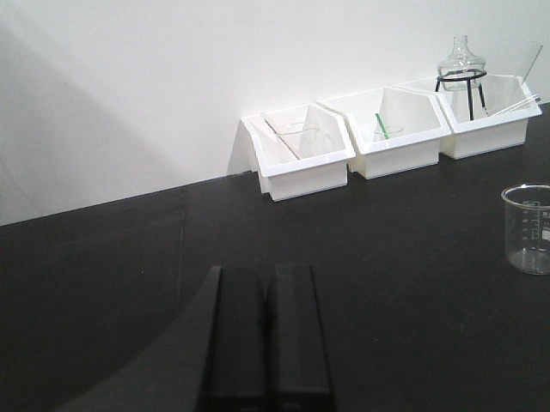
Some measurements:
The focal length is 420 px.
* **depth at the spot at pixel <323, 166>:** 68.3 cm
* **distance camera to the spot at pixel <466, 42>:** 74.7 cm
* **Distance (the spot at pixel <466, 42>, the spot at pixel <308, 239>):** 47.3 cm
* **greater camera distance (the spot at pixel <424, 369>, the spot at pixel <308, 239>):** the spot at pixel <308, 239>
